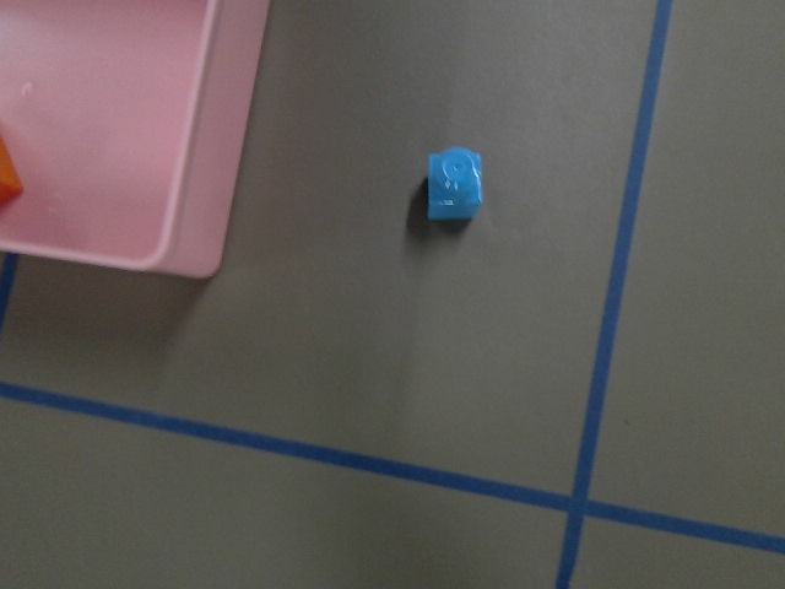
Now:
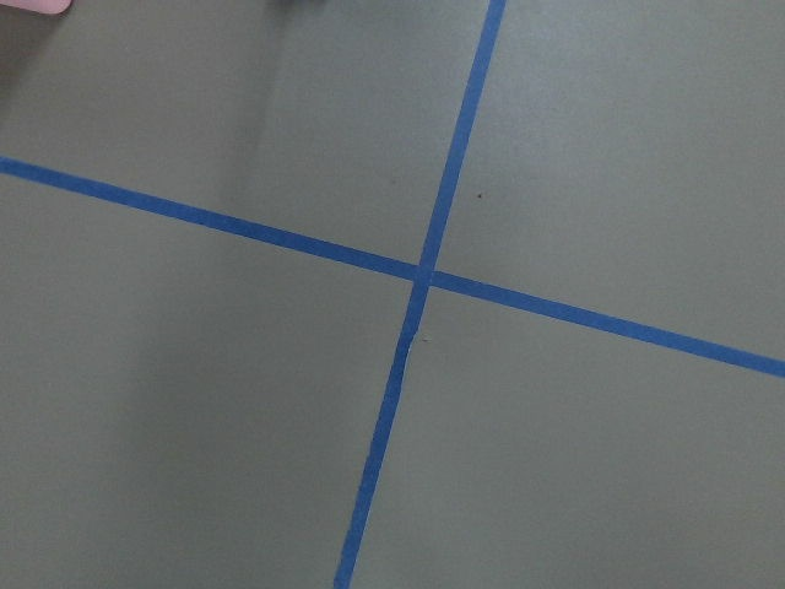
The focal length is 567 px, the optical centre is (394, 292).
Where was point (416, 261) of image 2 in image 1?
[568, 492]
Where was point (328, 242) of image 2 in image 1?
[480, 479]
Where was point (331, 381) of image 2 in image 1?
out of view
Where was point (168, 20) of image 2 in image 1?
[310, 271]
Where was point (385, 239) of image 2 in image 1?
[536, 473]
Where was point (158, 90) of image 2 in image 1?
[306, 339]
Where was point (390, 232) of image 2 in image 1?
[540, 465]
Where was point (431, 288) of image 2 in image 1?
[586, 519]
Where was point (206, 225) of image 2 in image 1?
[361, 469]
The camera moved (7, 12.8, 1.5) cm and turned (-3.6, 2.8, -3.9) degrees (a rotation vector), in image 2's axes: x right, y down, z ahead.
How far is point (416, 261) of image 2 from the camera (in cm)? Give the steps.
Match in image 1: (568, 492)
Lens distortion: small
Without the rotation = (568, 492) rotated by (3.6, -2.8, 3.9) degrees = (523, 460)
Disparity in y = 460 - 261 = 199 px
Pixels from centre = 460 - 292 = 168 px
Depth = (focal length * move down - pixels from centre * move ahead) / disparity = (567 * 12.8 - 168 * 1.5) / 199 = (7257.6 - 252) / 199 = 7005.6 / 199 = 35.2 cm
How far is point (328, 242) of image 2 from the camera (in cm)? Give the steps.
Match in image 1: (480, 479)
Lens distortion: small
Without the rotation = (480, 479) rotated by (3.6, -2.8, 3.9) degrees = (439, 444)
Disparity in y = 444 - 242 = 202 px
Pixels from centre = 444 - 292 = 152 px
Depth = (focal length * move down - pixels from centre * move ahead) / disparity = (567 * 12.8 - 152 * 1.5) / 202 = (7257.6 - 228) / 202 = 7029.6 / 202 = 34.8 cm
